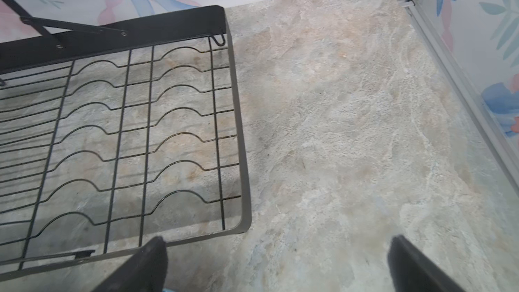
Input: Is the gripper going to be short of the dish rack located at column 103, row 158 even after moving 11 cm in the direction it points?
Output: yes
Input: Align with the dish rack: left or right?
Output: left
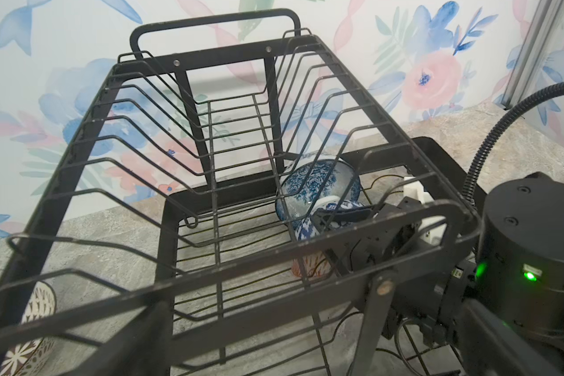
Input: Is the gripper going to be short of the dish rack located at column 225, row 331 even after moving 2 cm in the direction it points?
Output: no
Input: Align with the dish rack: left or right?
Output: left
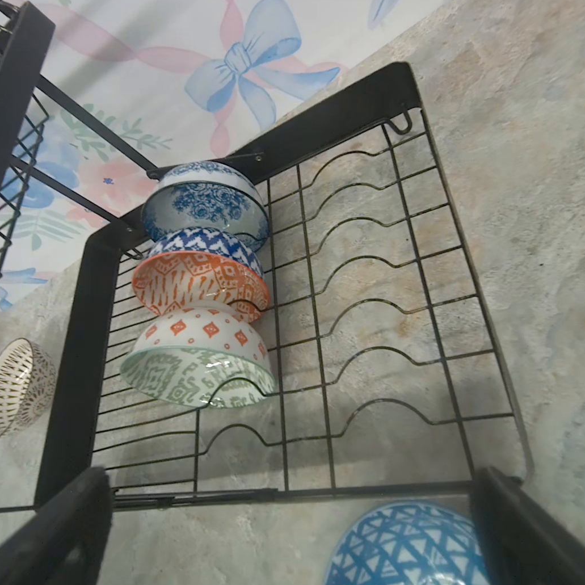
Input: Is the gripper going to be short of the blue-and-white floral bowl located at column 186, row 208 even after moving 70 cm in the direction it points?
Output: no
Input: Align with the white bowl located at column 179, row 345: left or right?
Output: left
